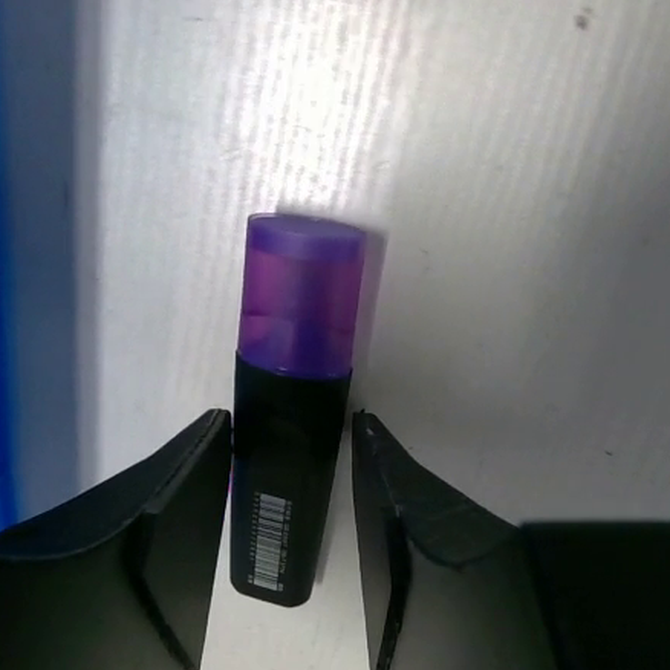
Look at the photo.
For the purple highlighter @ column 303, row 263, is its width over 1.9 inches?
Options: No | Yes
No

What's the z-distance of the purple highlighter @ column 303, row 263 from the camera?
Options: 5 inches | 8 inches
5 inches

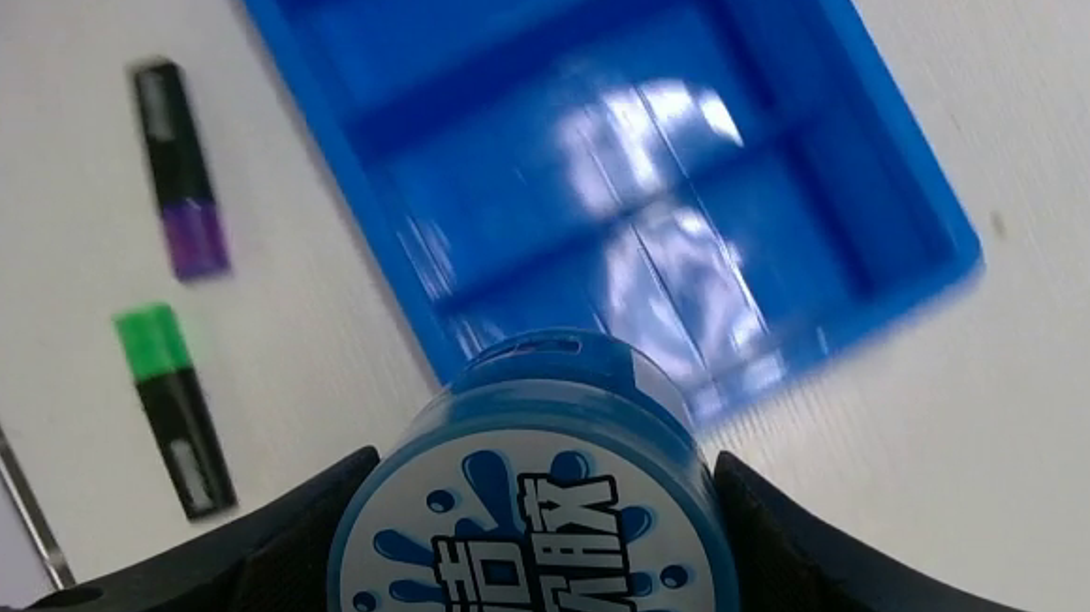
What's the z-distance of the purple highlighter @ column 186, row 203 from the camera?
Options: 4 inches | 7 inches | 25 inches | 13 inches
13 inches

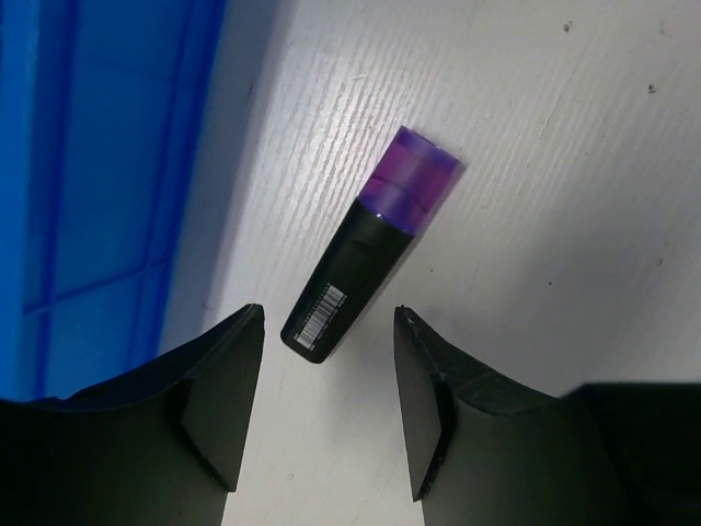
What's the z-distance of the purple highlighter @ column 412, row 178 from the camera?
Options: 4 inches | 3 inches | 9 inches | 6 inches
6 inches

